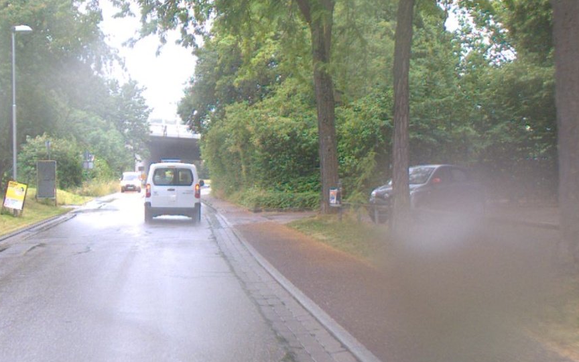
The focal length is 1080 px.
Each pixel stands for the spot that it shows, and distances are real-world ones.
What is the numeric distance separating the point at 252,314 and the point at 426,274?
11.9 ft

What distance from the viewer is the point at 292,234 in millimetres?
24251

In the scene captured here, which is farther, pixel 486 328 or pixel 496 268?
pixel 496 268

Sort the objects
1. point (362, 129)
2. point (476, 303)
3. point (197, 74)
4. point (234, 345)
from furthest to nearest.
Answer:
point (197, 74) > point (362, 129) > point (476, 303) > point (234, 345)

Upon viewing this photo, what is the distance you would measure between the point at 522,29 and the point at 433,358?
35.2m

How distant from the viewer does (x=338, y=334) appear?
10128 mm

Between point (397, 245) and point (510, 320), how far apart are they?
324 inches

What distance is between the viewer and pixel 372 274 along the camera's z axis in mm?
15265

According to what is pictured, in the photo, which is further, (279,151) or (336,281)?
(279,151)

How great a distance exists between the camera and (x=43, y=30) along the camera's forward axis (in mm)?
40196

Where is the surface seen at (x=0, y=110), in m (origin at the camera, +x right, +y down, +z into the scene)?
(-11.25, -2.62, 41.29)

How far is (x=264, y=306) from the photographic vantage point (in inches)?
475

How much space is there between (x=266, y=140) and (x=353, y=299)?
30439 mm

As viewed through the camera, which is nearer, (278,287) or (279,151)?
(278,287)

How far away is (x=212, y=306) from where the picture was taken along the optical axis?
12.0 meters

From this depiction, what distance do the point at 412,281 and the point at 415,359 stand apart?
553 cm

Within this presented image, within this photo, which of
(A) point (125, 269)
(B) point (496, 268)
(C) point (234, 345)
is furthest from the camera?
(A) point (125, 269)

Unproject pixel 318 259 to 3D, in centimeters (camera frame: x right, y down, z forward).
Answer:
(46, 122, 1786)

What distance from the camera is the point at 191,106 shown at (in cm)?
6117

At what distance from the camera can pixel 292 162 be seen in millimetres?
42321

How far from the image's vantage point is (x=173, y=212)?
109 feet

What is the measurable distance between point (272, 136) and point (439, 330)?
32.5m

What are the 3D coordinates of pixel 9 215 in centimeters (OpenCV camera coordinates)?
(-903, 107, 3429)
